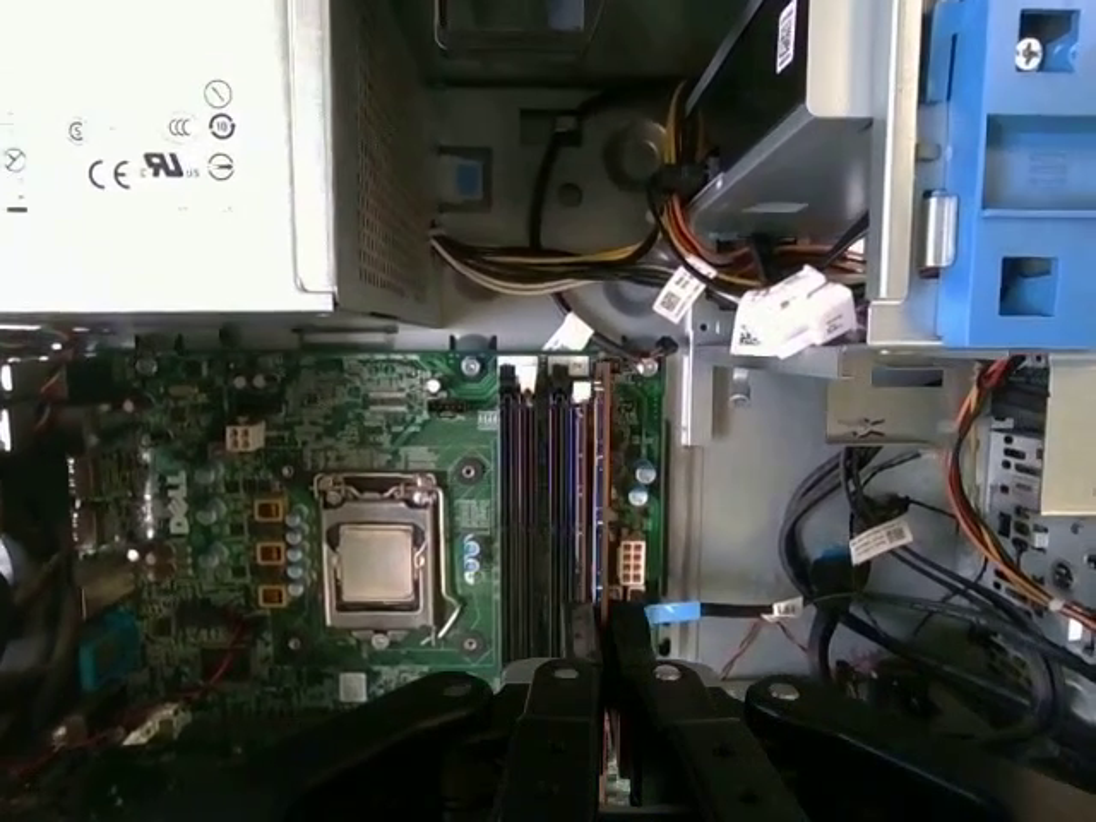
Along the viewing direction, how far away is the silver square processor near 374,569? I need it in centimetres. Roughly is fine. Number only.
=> 28
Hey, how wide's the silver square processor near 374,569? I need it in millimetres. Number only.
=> 32
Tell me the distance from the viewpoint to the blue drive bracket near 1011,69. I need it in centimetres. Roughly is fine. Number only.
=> 12
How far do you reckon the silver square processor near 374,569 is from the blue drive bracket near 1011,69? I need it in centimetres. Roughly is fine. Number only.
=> 26
